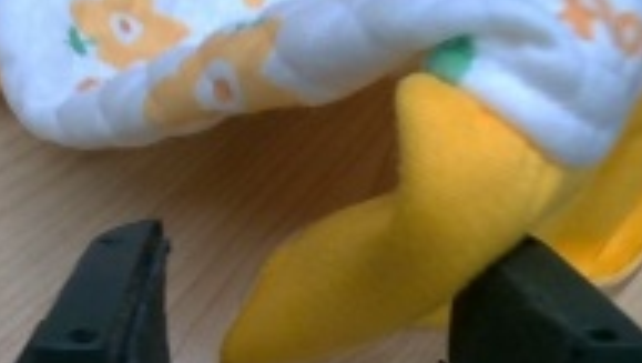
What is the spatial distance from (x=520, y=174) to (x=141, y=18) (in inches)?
4.48

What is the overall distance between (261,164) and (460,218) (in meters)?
0.10

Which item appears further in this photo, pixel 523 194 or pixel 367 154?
pixel 367 154

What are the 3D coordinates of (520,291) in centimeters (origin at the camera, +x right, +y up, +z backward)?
(2.2, -1.2, -8.3)

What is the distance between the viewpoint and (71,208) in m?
0.16

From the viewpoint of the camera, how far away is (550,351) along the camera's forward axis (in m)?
0.08

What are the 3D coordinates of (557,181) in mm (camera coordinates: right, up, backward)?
(27, 0, -87)

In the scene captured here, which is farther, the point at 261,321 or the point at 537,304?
the point at 261,321

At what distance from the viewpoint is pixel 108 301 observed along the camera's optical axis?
7.8 cm

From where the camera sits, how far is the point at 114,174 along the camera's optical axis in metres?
0.17

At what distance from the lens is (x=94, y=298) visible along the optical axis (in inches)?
3.13

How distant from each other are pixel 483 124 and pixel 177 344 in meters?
0.09

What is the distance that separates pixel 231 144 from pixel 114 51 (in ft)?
0.12

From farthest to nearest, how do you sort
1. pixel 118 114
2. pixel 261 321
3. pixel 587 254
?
1. pixel 587 254
2. pixel 118 114
3. pixel 261 321

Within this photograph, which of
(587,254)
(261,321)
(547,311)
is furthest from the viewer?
(587,254)

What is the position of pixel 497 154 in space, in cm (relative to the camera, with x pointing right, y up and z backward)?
(1.9, 0.3, -8.3)

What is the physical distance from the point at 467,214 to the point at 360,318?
2.0 centimetres

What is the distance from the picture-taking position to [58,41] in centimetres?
15.9

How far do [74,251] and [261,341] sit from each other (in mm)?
67

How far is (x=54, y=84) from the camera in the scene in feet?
0.50

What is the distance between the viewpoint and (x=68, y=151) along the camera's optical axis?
170mm

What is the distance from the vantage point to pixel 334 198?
0.18 metres

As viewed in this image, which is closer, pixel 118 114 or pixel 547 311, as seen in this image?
pixel 547 311
